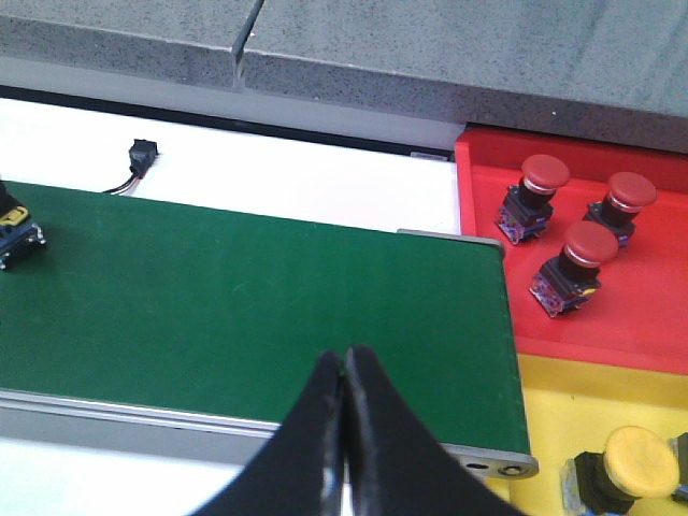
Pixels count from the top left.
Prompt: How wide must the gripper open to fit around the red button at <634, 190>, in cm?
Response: around 3.5 cm

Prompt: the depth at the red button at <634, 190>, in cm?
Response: around 42.1 cm

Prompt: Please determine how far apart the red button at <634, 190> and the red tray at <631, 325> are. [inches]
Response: around 4.2 in

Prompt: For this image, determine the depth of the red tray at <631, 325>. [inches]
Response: around 16.8 in

